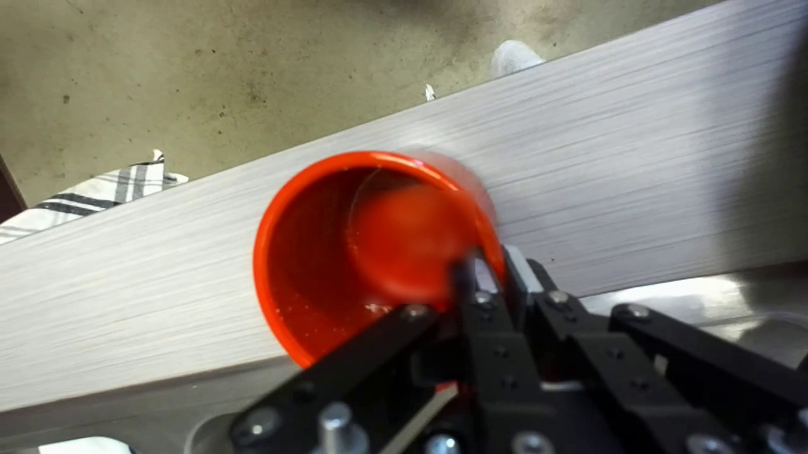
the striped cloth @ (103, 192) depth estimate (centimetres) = 54.2
